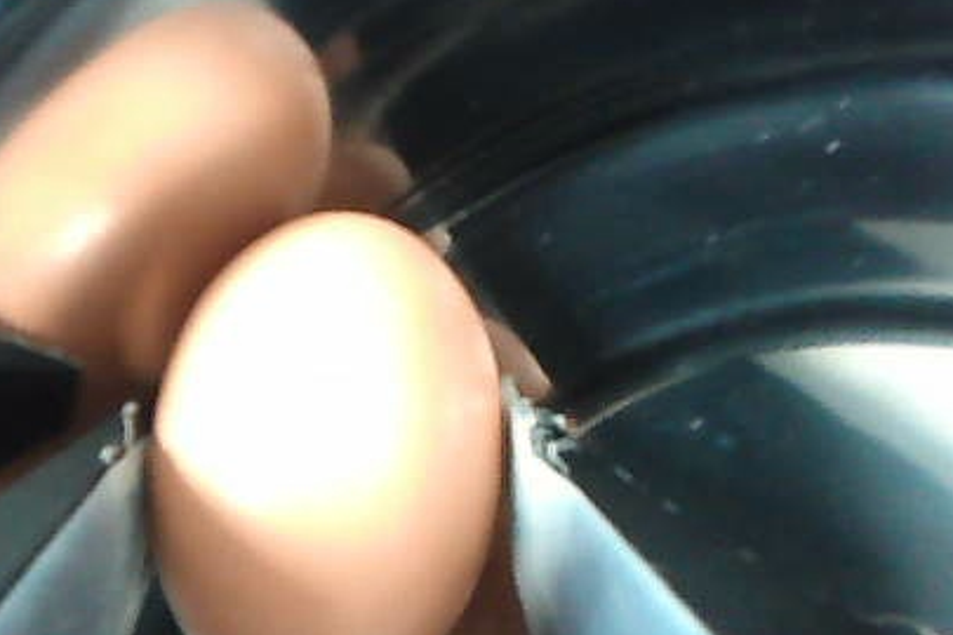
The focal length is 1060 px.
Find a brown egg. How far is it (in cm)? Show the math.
Pixel: (325, 450)
Edges: (151, 459), (500, 459)
Size in pixels = 500 - 151 = 349 px
Real size ~ 3.7 cm
Depth = focal length * real size / size in pixels = 1060 * 3.7 / 349 = 11.2 cm
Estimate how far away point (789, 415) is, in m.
0.16
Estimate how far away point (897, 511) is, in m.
0.15
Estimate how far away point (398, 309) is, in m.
0.11
